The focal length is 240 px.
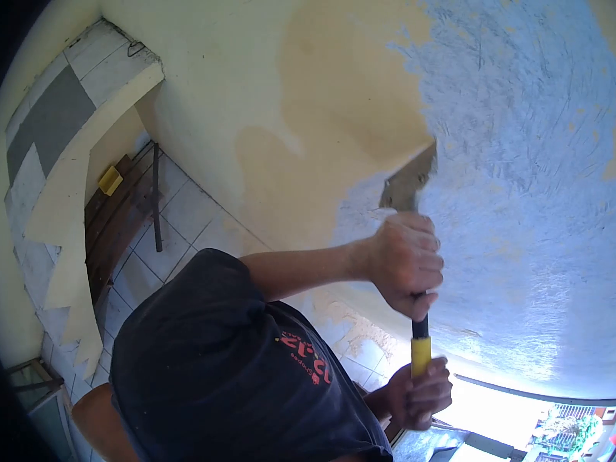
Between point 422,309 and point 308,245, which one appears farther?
point 308,245

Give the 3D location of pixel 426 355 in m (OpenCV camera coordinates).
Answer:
(0.125, 0.139, 0.210)

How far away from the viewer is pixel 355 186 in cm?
35.6

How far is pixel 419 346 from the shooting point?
0.704 ft

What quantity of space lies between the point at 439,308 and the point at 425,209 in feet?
1.358

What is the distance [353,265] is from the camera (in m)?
0.277

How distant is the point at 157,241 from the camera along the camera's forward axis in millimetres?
1181

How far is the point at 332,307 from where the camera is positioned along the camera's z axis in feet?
4.939

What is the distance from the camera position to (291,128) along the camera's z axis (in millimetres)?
334

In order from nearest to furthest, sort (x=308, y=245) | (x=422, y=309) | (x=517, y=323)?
(x=422, y=309) < (x=517, y=323) < (x=308, y=245)

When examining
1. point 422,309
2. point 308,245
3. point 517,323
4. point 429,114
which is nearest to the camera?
point 429,114

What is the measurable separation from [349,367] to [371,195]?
160.1 centimetres

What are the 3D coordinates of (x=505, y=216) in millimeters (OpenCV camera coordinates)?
(223, -16, 199)

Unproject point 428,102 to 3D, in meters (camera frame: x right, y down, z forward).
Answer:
(0.105, -0.117, 0.170)

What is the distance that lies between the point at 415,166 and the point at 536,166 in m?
0.132

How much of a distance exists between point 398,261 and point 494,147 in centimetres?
14.4

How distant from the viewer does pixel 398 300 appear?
22.4 cm

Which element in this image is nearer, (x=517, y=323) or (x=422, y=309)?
(x=422, y=309)

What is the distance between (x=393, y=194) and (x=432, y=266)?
3.81 inches

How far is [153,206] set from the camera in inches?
48.50

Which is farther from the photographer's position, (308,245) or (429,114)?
(308,245)

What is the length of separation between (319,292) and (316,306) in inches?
3.94

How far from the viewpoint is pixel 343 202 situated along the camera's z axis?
0.423 metres
